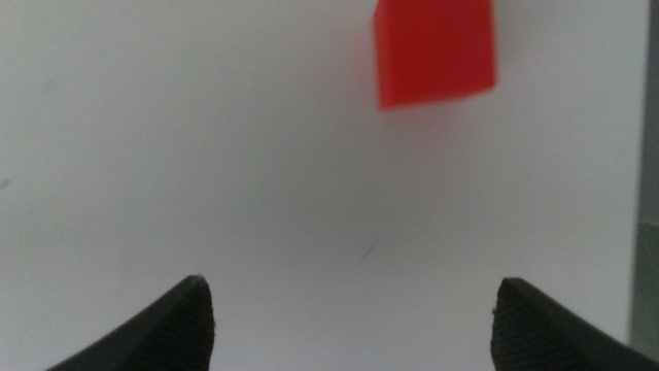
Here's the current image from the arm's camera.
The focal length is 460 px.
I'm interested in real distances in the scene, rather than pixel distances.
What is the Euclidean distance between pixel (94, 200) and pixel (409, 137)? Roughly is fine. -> 7 in
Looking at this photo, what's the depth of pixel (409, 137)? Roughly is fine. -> 10 in
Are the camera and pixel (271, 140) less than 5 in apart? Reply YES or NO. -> NO
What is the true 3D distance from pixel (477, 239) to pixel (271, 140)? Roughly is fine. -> 5 in
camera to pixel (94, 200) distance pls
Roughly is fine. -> 10 in
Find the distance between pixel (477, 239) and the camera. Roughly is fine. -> 10 in
